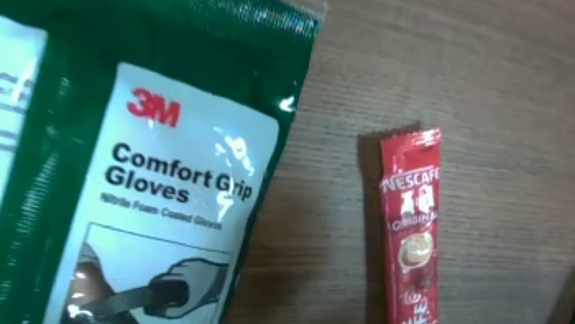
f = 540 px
Query: What is the distance between the camera and the surface at <59, 178> in cm?
Result: 14.6
Query: What distance is the surface at <125, 27> from the camera at in cm?
Result: 15.3
Query: Estimate the camera's range to the surface at <521, 198>. I need it in cm.
Result: 27.5
Query: Tell me whether the surface at <319, 227> is closer to the camera than the surface at <4, 10>. (Y/N)
Result: N.
Query: closer to camera: the surface at <220, 209> or the surface at <413, 237>?
Result: surface at <220, 209>
Query: Find the real distance, not the image one, between the surface at <319, 227> and the surface at <220, 209>. I need it in cm.
Result: 5.4
